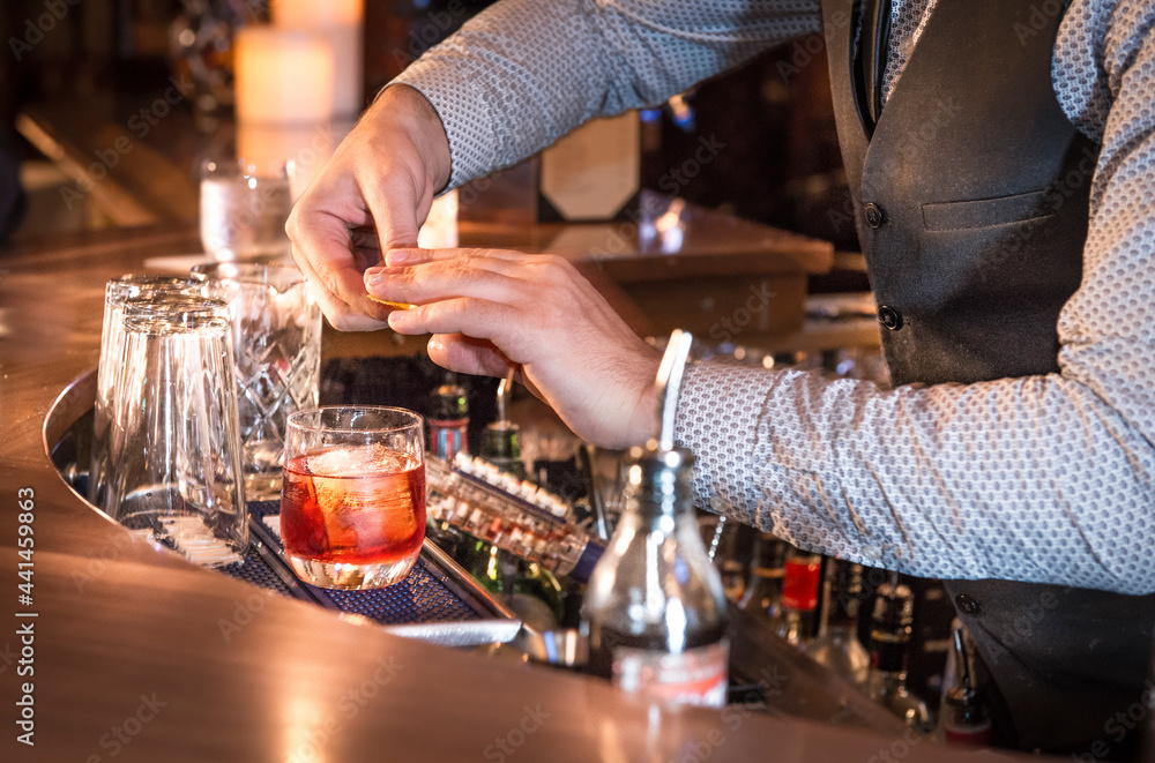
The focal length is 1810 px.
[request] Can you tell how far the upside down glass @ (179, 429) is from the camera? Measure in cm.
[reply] about 104.2 cm
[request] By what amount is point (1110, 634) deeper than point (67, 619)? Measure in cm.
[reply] about 38.1 cm
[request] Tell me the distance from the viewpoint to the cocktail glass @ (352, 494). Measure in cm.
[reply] about 100.0 cm
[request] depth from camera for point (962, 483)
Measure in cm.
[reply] about 102.1 cm
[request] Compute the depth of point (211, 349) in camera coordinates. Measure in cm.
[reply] about 104.8 cm
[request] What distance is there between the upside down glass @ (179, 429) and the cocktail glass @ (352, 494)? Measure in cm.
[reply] about 11.8 cm
